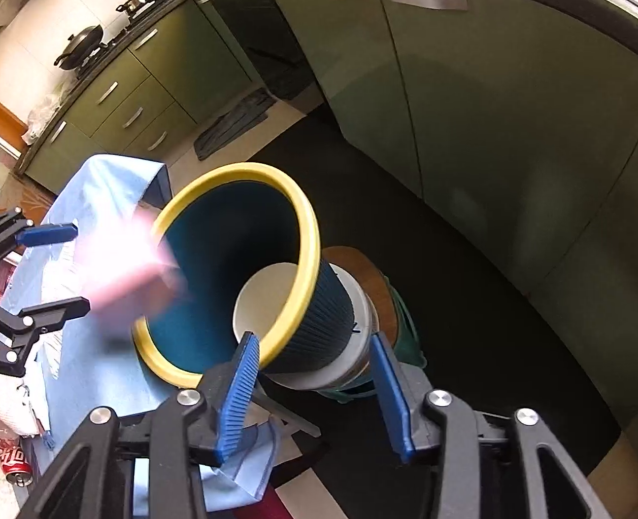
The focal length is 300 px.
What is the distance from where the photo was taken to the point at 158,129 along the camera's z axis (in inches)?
54.76

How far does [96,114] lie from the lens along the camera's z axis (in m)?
1.104

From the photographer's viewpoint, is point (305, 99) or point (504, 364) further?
point (305, 99)

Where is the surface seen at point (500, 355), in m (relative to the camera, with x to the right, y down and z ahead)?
(0.476, 0.248, 0.661)

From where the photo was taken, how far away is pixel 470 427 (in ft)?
0.202

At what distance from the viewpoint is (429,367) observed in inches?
28.57

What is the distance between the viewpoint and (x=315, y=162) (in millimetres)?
1143

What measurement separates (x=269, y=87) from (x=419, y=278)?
1171 millimetres

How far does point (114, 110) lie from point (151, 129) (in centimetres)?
26.1

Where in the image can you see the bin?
(330, 331)

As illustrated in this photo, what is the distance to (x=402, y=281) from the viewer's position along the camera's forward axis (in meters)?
0.843

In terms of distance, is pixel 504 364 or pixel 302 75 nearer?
pixel 504 364

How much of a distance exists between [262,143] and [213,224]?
3.605ft

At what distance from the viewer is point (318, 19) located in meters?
0.522

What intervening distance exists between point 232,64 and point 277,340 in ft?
5.463

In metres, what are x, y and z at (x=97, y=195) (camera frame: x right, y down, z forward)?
(-0.320, -0.095, 0.348)

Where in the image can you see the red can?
[17,461]

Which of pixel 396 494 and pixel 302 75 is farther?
pixel 302 75

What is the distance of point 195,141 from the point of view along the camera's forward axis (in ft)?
5.196
